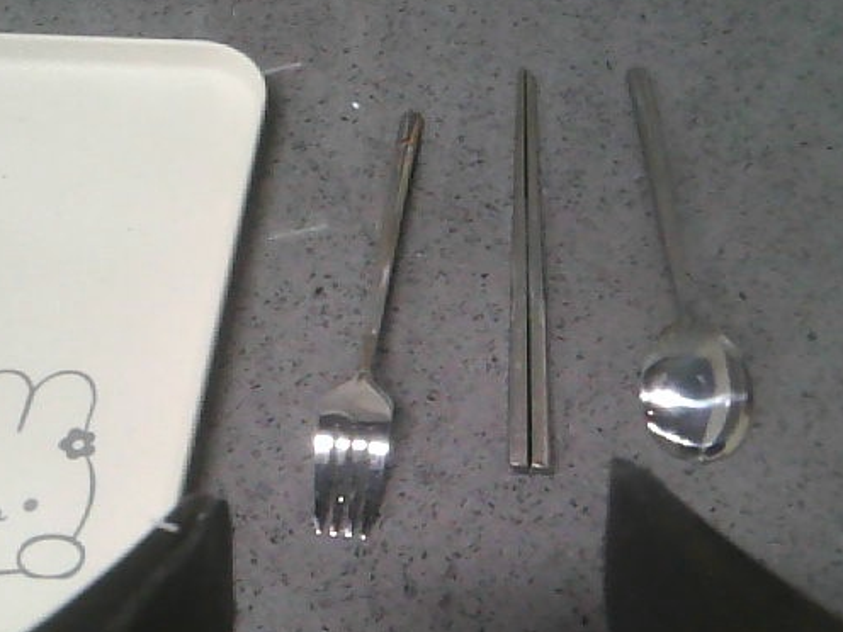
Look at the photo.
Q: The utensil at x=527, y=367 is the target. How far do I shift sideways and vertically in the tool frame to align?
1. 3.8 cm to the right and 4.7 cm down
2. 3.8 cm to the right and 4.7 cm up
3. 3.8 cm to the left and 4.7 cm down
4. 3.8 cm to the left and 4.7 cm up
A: 1. 3.8 cm to the right and 4.7 cm down
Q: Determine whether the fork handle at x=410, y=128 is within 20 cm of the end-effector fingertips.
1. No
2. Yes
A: 1. No
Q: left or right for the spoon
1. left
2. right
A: 2. right
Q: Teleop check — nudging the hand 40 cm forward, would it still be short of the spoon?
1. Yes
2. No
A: 2. No
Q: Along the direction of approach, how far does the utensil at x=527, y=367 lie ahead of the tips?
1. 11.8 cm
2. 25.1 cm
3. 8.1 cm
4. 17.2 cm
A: 4. 17.2 cm
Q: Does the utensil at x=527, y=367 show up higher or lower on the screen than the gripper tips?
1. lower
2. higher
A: 2. higher
